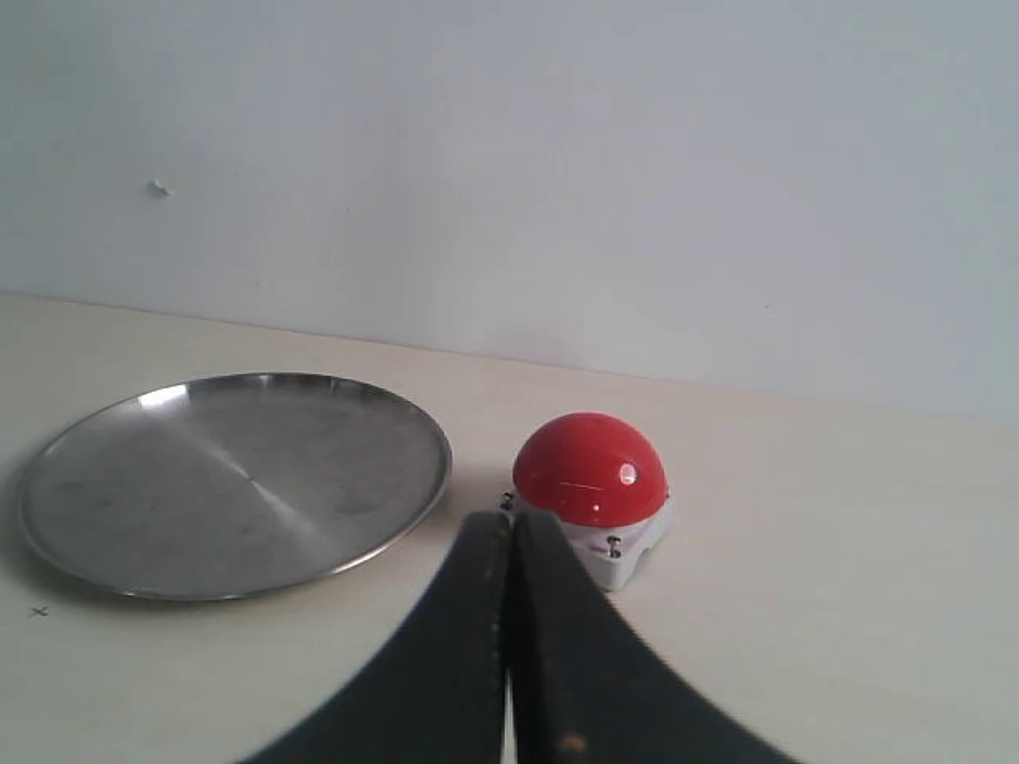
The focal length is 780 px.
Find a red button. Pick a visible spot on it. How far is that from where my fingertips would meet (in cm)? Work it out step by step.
Where the fingertips would meet: at (517, 574), depth: about 12.0 cm
Red button: at (589, 468), depth: about 43.3 cm
Ahead = object depth - fingertip depth = 43.3 - 12.0 = 31.3 cm
Right of the fingertips: about 4.4 cm
Down from the fingertips: about 3.0 cm
Total distance = sqrt(ahead^2 + right^2 + down^2) = sqrt(31.3^2 + 4.4^2 + 3.0^2) = 31.7 cm
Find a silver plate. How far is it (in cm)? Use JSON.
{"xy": [230, 479], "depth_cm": 50.7}
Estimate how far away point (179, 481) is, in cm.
50.0
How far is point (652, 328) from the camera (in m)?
0.692
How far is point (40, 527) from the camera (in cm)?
44.4
